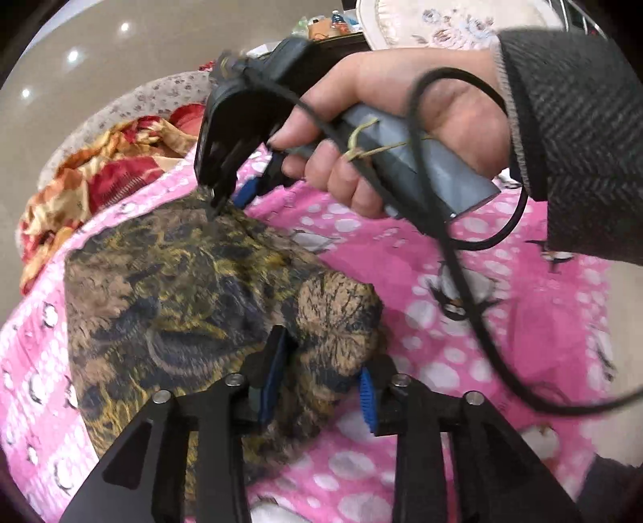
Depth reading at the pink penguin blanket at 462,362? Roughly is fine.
Its depth is about 12 cm.
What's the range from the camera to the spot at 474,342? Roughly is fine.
I'd say 12 cm.
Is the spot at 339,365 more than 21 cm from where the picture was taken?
no
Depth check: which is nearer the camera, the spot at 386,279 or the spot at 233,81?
Should be the spot at 233,81.
